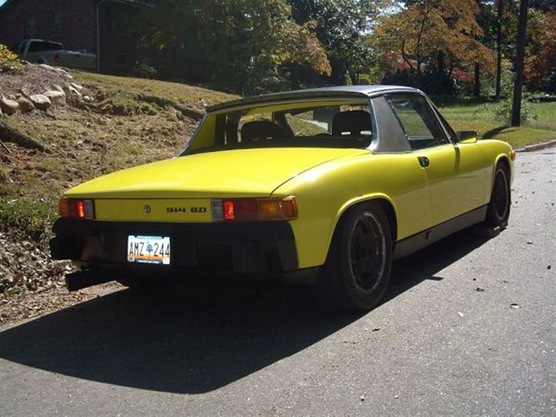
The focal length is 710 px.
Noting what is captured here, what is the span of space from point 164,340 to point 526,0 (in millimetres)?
19813

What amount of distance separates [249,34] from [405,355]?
2182 cm

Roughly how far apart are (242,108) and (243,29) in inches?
777

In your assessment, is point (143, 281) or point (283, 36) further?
point (283, 36)

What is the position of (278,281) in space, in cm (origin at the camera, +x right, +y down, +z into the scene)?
(0, 42, 410)

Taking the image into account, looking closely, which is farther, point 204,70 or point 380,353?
point 204,70

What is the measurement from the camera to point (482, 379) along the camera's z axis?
11.9 feet

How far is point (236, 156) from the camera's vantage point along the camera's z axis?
511 centimetres

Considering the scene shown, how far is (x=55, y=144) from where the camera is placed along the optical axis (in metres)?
8.82

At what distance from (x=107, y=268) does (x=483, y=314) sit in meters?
2.47

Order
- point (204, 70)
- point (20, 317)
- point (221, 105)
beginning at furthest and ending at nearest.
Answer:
point (204, 70) > point (221, 105) > point (20, 317)

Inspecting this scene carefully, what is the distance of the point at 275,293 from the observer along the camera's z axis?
5293 mm

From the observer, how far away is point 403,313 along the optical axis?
473 centimetres

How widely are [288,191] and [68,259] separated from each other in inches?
69.6

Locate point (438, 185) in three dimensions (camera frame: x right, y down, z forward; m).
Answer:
(1.27, -0.18, 5.60)

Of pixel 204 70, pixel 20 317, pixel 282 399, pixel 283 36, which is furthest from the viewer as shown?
pixel 204 70

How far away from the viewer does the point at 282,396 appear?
137 inches

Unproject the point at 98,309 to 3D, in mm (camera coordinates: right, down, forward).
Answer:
(-1300, 730, 5129)

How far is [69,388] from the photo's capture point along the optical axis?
3688mm

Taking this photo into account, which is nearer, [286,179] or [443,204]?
[286,179]

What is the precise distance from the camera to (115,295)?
18.0ft

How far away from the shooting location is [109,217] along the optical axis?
448cm

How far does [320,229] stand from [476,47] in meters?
32.4
